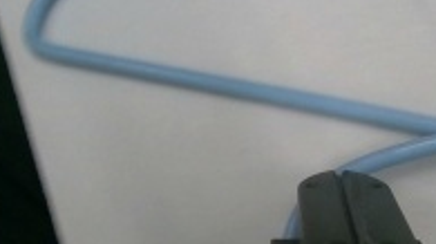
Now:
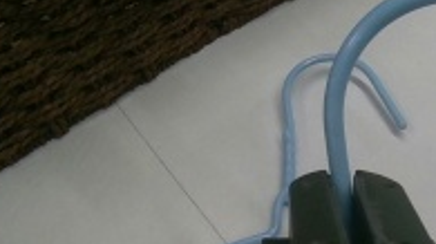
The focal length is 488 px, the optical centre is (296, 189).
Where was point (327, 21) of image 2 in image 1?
out of view
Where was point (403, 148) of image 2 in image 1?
out of view
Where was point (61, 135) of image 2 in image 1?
out of view
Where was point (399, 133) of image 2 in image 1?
out of view
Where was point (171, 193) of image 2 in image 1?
out of view
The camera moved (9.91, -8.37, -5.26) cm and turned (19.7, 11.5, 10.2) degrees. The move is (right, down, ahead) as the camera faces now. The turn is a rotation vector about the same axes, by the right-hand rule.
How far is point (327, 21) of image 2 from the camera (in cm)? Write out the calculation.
In image 1: out of view, so can't triangulate
Depth by eye ≈ 27.8 cm
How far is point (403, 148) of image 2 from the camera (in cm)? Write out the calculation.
In image 1: out of view, so can't triangulate
Depth by eye ≈ 23.2 cm
